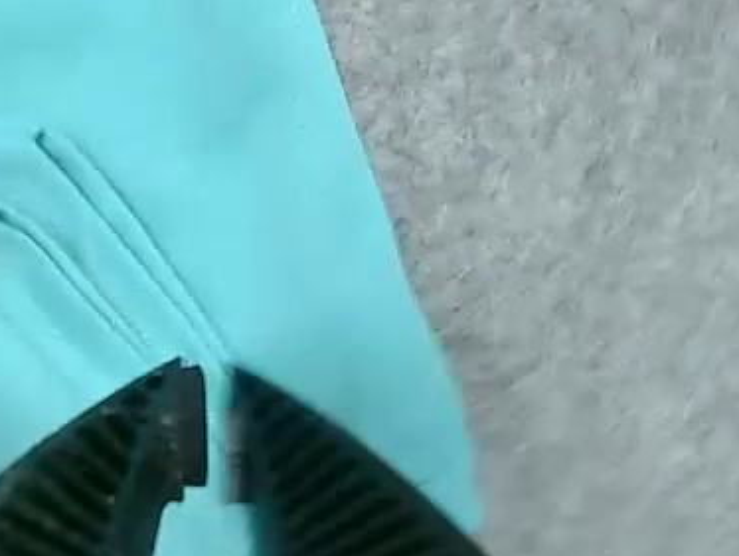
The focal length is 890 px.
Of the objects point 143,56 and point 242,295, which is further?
point 242,295

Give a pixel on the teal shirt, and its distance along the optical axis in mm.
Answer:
(36, 44), 169 mm

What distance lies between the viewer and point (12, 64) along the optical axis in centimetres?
16.9

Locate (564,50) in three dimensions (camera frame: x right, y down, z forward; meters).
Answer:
(0.045, -0.053, 0.216)

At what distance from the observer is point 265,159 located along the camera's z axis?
0.192 metres

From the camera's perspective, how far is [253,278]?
0.199 metres

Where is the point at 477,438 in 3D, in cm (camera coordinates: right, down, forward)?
(2.8, 4.3, 24.5)

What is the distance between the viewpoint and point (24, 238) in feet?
0.581

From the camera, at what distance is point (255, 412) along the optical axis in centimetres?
12.3

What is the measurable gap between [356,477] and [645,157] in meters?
0.153

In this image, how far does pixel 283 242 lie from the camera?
19.9cm

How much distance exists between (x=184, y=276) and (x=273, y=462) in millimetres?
88

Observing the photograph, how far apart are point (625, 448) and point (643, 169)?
8.1 cm

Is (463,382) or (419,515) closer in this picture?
(419,515)

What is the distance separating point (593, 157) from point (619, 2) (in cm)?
3.6

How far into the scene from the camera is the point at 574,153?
226mm

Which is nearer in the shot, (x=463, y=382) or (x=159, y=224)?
(x=159, y=224)

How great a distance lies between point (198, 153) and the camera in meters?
0.187
